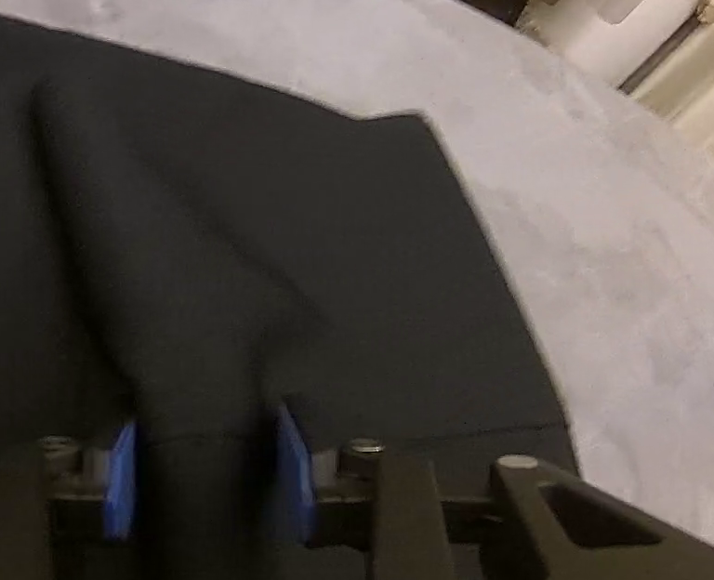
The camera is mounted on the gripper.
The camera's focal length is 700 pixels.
In terms of distance to the camera, which is greater: the spot at (75,70) or the spot at (535,303)? Answer: the spot at (535,303)
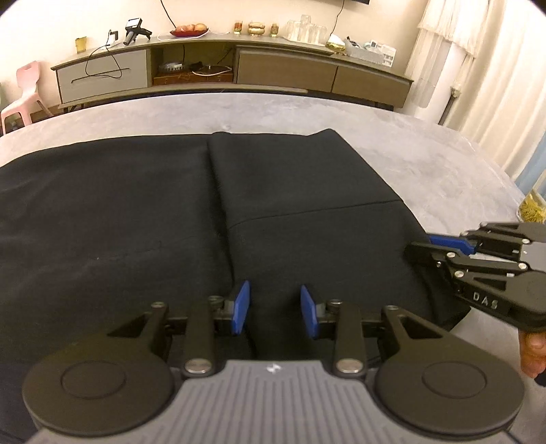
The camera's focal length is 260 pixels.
In terms of distance to the camera, which is greater: the spot at (162,193) or the spot at (70,285)? Answer: the spot at (162,193)
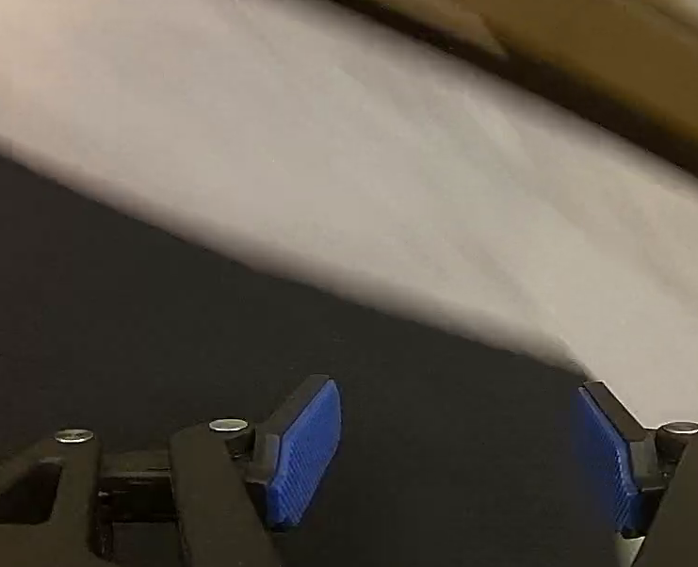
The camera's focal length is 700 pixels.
In terms of distance to the camera, which is greater: the spot at (125,229) or the spot at (179,107)? Answer: the spot at (179,107)
